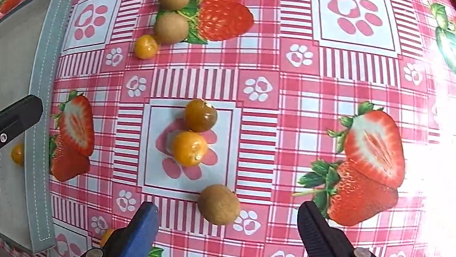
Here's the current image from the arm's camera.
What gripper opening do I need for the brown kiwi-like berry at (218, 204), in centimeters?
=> Close to 2.7 cm.
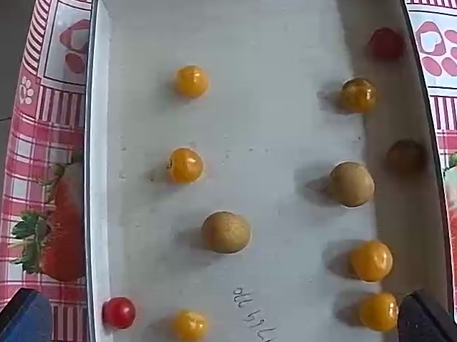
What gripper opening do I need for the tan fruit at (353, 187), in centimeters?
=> Close to 2.7 cm.
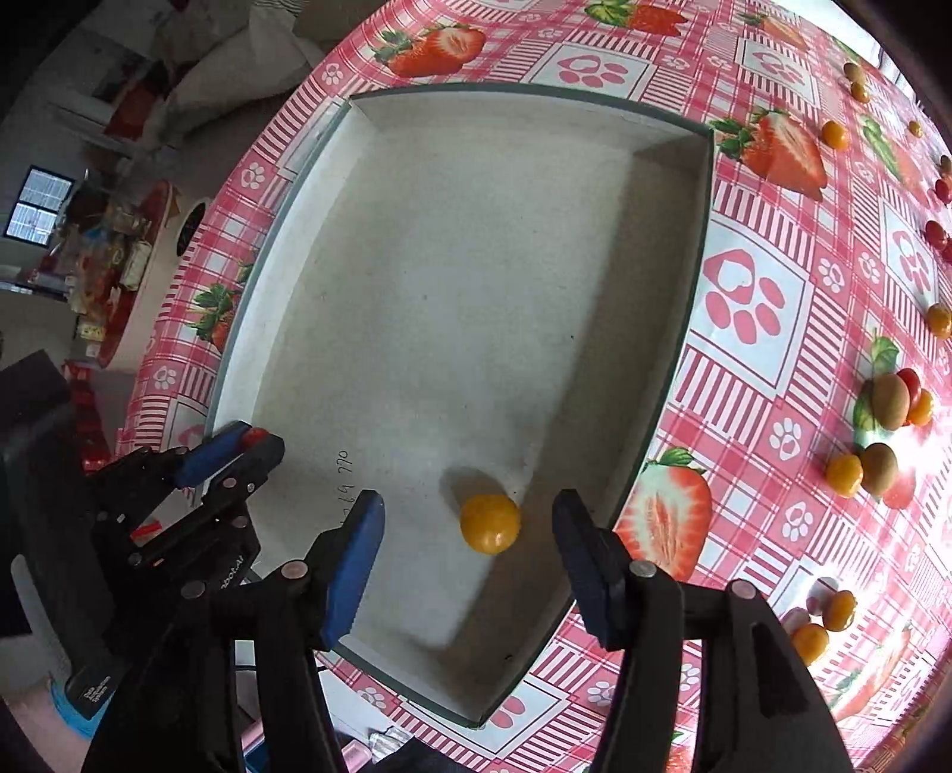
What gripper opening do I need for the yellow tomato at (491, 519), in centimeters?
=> Close to 2.4 cm.
